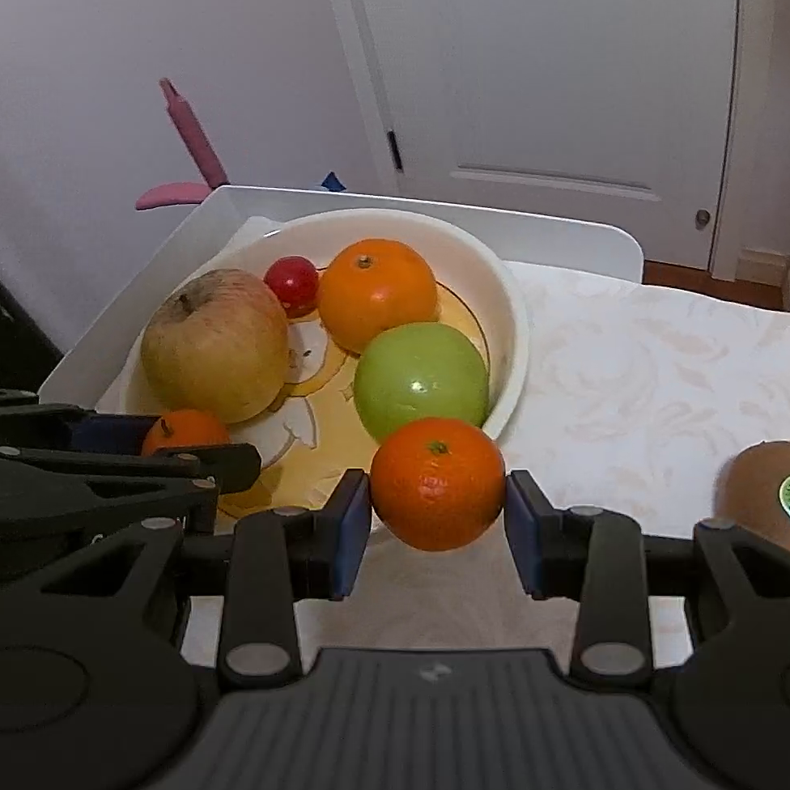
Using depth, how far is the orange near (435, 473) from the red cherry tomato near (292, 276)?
around 0.207 m
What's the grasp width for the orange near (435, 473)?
around 0.031 m
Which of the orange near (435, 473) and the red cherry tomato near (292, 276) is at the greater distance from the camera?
the red cherry tomato
